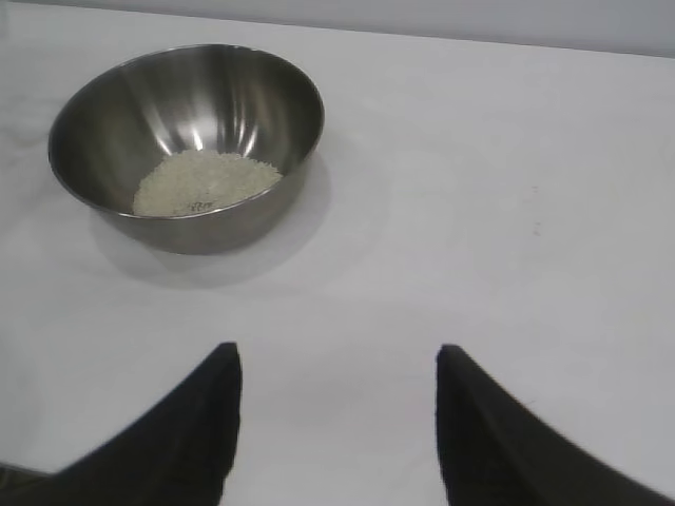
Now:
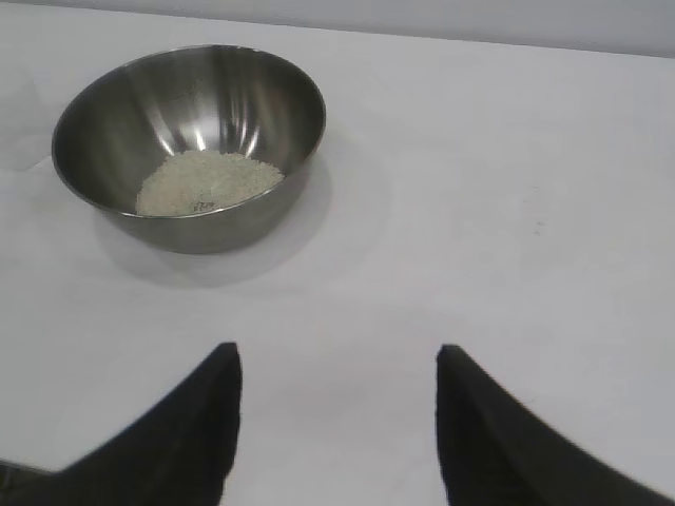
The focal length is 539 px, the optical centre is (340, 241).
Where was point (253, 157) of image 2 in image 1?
[251, 157]
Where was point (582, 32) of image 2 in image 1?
[581, 31]
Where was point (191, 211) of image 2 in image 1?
[189, 211]
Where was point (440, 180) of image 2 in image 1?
[439, 180]
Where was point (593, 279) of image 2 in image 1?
[592, 279]
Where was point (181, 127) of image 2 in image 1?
[179, 126]
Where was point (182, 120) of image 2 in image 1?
[180, 120]
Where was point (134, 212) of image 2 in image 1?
[131, 212]
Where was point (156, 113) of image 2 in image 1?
[153, 113]
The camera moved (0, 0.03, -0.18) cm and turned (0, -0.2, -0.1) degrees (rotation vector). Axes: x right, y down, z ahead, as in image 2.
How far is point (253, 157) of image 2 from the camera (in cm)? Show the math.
Same point in image 1: (251, 157)
Lens distortion: small
With the camera's turn undone = (251, 157) rotated by (0, 0.2, 0.1) degrees = (253, 157)
Disparity in x = 253 - 253 = 0 px, too small to triangulate
Estimated depth: about 49.9 cm
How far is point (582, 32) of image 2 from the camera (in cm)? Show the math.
Same point in image 1: (581, 31)
Lens distortion: small
With the camera's turn undone = (581, 31) rotated by (0, 0.2, 0.1) degrees = (584, 31)
Disparity in x = 584 - 582 = 2 px, too small to triangulate
Estimated depth: about 64.8 cm
